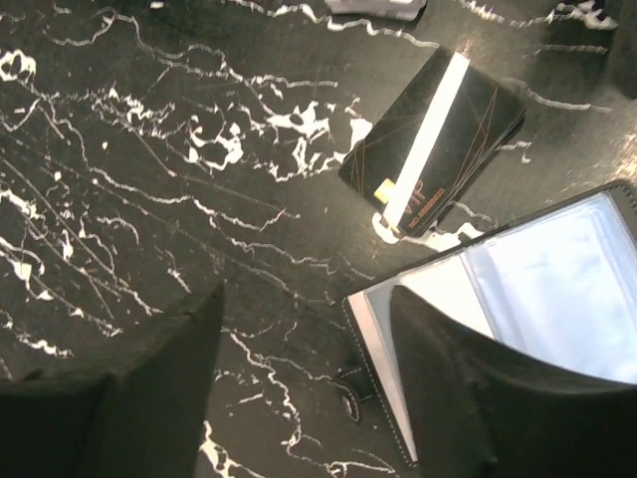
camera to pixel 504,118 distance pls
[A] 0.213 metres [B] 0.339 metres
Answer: A
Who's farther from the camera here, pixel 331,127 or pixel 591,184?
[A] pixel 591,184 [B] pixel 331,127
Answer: B
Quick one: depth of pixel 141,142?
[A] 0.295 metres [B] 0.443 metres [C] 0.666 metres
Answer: A
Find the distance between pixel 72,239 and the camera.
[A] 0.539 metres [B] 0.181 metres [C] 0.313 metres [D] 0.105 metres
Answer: C
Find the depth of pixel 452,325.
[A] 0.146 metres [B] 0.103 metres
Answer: B
